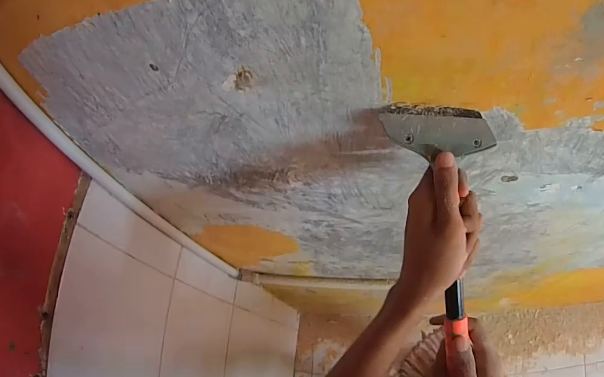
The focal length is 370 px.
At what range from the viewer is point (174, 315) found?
2.527ft

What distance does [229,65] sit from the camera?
0.31m

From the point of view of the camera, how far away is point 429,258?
11.70 inches

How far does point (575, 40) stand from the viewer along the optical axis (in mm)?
199

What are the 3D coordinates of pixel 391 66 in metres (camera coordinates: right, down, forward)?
(0.068, -0.097, 0.277)

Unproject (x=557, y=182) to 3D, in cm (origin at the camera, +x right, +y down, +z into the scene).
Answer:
(31.9, -0.3, 38.7)

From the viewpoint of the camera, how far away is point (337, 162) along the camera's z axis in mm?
428

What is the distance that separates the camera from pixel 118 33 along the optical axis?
0.935ft

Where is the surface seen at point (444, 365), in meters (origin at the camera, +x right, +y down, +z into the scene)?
(0.140, 0.194, 0.344)

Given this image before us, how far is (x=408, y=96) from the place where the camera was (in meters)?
0.31

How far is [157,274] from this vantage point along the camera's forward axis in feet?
2.44

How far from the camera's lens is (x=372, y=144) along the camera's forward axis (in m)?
0.38
